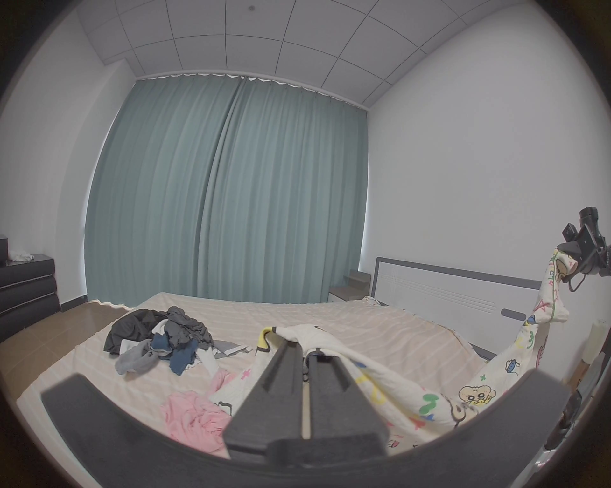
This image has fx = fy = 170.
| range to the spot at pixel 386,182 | 5.2ft |
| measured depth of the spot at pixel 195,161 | 4.3ft |
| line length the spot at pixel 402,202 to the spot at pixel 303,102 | 5.5ft |
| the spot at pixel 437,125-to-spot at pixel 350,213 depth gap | 3.0ft |
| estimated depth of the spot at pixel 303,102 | 5.3ft |
